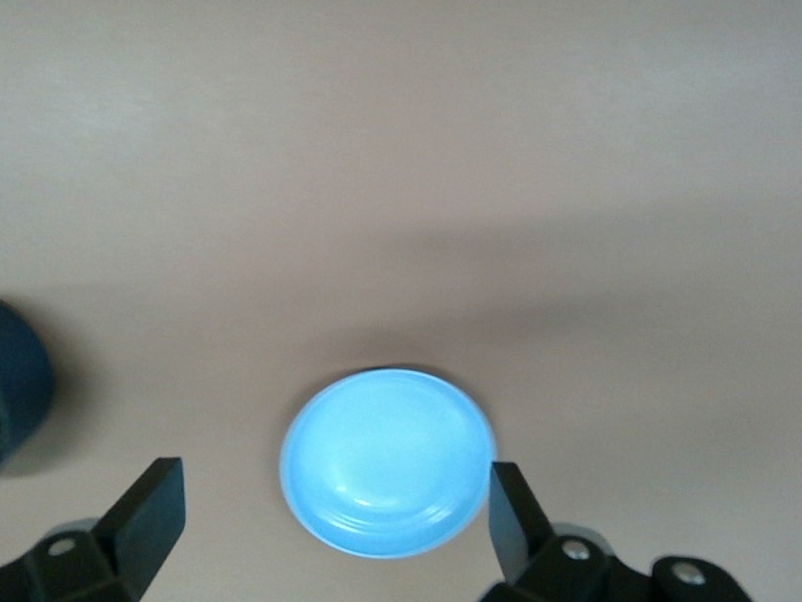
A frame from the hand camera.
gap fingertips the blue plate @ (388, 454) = 13.9 inches.
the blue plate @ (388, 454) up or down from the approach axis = Down.
